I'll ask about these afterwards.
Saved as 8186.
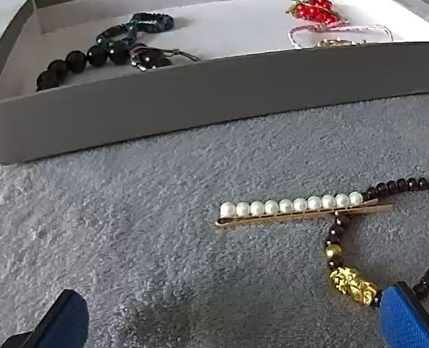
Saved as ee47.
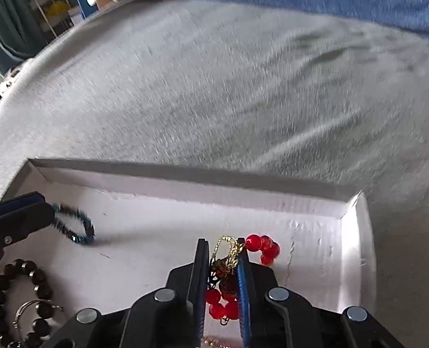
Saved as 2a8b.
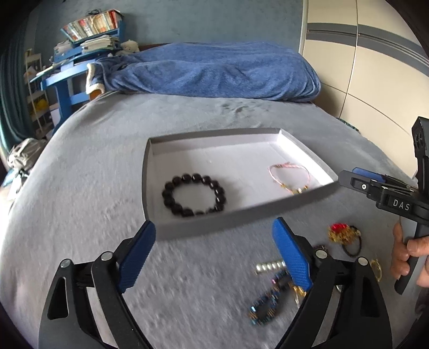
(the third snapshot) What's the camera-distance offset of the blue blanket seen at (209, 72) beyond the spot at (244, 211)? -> 56.3 cm.
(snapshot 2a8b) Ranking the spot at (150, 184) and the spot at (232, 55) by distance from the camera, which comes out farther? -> The spot at (232, 55).
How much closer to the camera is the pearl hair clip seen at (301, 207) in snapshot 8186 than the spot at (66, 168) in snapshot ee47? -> 4.6 cm.
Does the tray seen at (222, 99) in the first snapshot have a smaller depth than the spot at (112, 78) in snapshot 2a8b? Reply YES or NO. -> YES.
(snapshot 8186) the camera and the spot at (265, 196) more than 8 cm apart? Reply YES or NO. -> YES.
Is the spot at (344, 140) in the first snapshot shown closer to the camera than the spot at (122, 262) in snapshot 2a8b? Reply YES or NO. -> NO.
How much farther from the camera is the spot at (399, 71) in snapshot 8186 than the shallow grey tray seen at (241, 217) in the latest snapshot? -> 2.7 cm.
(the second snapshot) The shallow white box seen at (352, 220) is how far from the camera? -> 12.8 cm.
